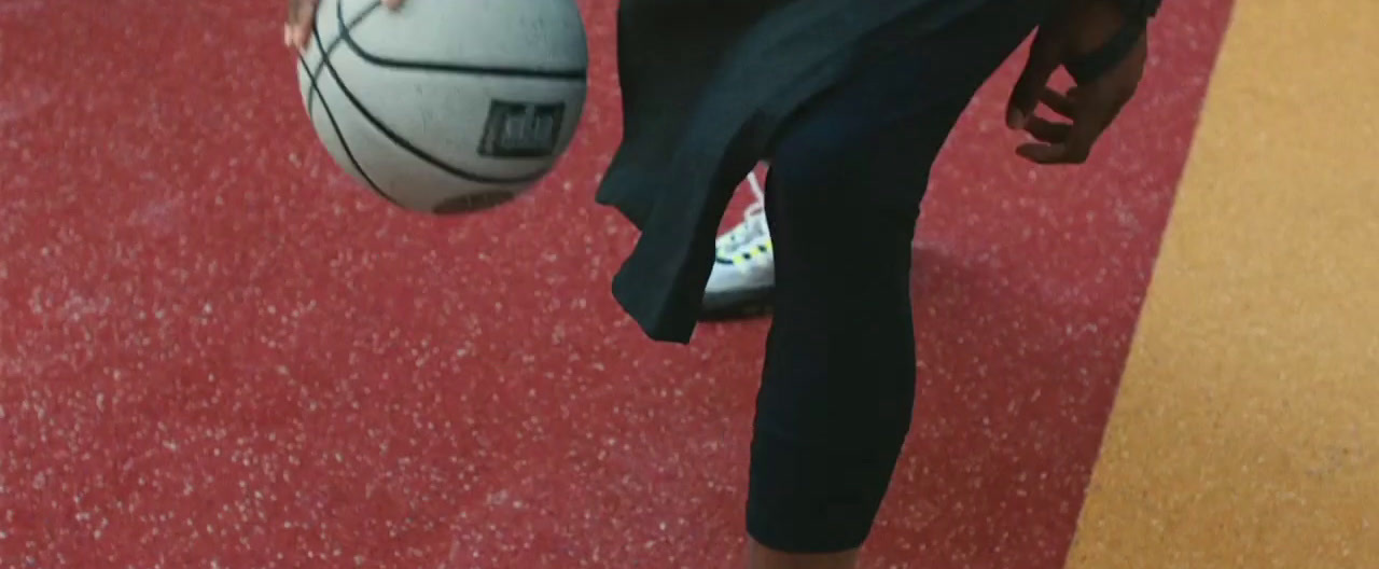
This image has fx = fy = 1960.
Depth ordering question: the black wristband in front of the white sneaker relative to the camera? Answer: Yes.
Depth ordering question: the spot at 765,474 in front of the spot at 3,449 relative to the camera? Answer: Yes.
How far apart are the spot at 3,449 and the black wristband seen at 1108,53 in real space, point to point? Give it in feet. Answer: 3.5ft.
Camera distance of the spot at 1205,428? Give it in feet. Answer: 6.2ft.
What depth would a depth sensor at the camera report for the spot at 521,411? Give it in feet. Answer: 6.2ft.
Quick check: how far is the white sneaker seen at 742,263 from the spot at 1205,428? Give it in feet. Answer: 1.6ft.
